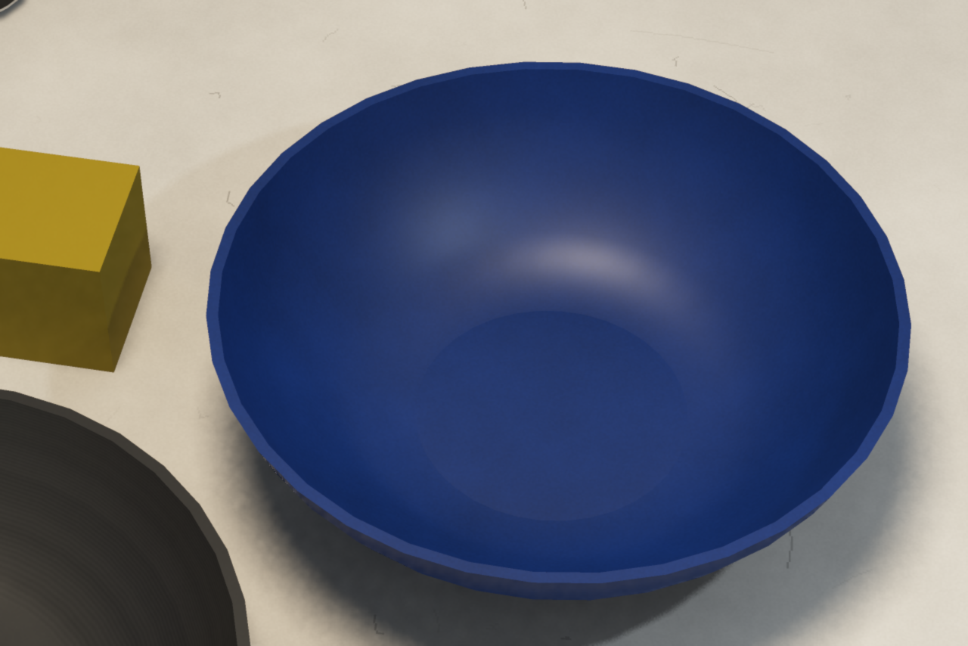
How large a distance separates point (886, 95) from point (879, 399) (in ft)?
0.54

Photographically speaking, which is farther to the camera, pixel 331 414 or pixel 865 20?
pixel 865 20

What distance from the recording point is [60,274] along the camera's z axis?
2.060ft

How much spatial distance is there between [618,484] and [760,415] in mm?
42

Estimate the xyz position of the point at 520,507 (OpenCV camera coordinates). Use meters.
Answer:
(0.009, 0.047, 0.621)

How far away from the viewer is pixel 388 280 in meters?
0.66

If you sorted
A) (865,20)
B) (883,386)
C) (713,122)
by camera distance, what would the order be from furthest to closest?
(865,20), (713,122), (883,386)

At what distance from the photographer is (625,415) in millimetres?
642

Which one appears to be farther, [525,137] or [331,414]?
[525,137]

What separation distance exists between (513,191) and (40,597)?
0.18m

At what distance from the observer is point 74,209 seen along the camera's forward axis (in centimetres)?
64.0

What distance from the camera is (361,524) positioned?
22.07 inches

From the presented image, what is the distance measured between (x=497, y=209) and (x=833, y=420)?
11.8 cm

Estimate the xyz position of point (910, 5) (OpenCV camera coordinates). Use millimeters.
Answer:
(134, -100, 762)

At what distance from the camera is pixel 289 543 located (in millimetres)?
617

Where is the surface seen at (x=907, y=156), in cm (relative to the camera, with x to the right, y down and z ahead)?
(12.5, -4.9, 71.6)

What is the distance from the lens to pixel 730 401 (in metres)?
0.65

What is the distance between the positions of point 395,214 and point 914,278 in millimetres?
148

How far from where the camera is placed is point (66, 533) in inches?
23.64

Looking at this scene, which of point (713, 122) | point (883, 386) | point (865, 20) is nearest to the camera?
point (883, 386)

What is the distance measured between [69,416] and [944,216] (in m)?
0.26

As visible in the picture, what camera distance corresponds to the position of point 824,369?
63.0 centimetres
